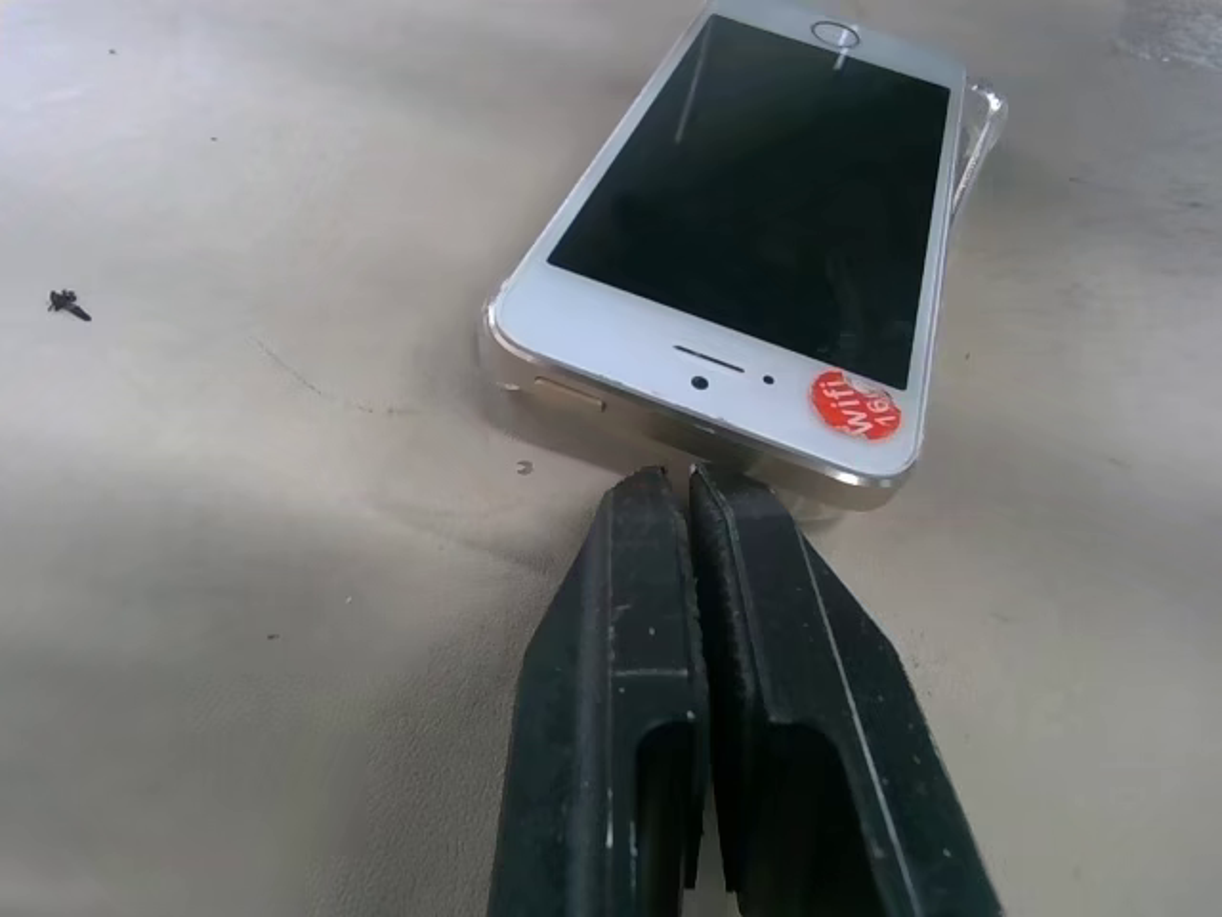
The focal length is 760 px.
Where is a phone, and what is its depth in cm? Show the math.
Location: (728, 295)
Endpoints: (586, 172), (938, 299)
Apparent size = sqrt((938 - 586)**2 + (299 - 172)**2) = 374 px
Actual size ~ 5.8 cm
Distance from the camera = focal length * actual size / apparent size = 760 * 5.8 / 374 = 11.8 cm
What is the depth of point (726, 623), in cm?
6.8
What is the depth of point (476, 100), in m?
0.145
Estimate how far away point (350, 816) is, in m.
0.075
